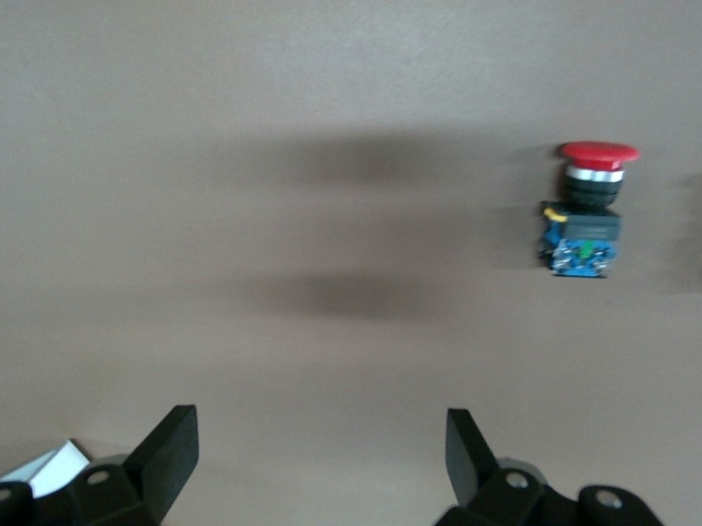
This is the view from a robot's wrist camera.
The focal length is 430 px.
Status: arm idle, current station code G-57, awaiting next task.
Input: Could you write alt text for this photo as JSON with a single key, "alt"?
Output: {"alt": "A push button with a red cap lies on a plain greyish surface, with two black gripper jaws at the bottom edge."}
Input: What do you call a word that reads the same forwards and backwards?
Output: A palindrome
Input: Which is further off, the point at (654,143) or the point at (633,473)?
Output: The point at (633,473) is farther.
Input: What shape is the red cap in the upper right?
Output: It is a rounded, mushroom-like disc that is wider than the part beneath it.
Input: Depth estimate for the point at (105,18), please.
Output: Somewhere near 254mm.
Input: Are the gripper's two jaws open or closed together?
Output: Open, with a gap between
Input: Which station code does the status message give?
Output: G-57
